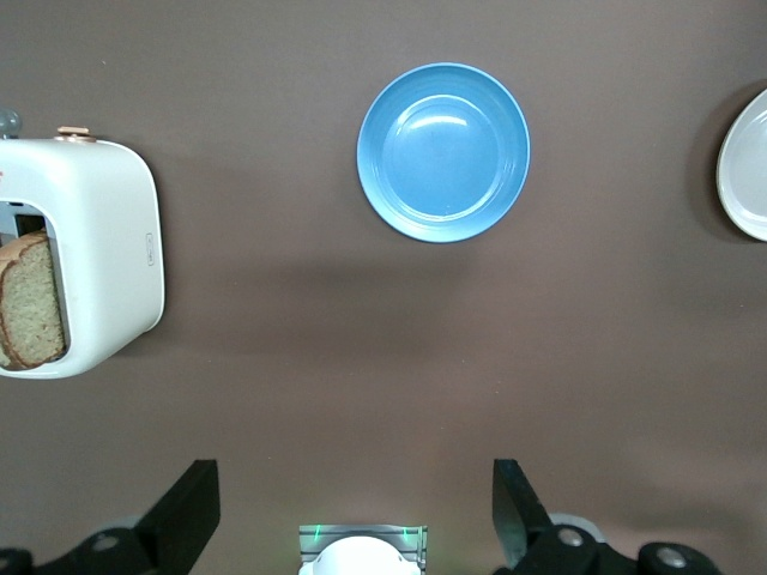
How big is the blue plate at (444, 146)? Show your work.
Physical span ~ 19.8 cm
Opposite edges: (443, 64), (443, 241)
Span in the image = 241 - 64 = 177 px
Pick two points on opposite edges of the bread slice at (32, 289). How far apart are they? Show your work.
Physical span ~ 11.8 cm
Opposite edges: (32, 232), (32, 368)
Span in the image = 368 - 232 = 136 px
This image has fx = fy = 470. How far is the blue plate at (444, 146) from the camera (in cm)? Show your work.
Depth = focal length * physical span / span in the image = 470 * 19.8 / 177 = 52.6 cm
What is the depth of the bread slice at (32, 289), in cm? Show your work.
Depth = focal length * physical span / span in the image = 470 * 11.8 / 136 = 40.8 cm
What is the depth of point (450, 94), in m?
0.528
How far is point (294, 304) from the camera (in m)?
0.602
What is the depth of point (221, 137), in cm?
54.2
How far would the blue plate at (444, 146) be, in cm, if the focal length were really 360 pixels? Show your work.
Depth = focal length * physical span / span in the image = 360 * 19.8 / 177 = 40.3 cm
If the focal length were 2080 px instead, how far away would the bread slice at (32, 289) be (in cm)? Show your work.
Depth = focal length * physical span / span in the image = 2080 * 11.8 / 136 = 180.5 cm
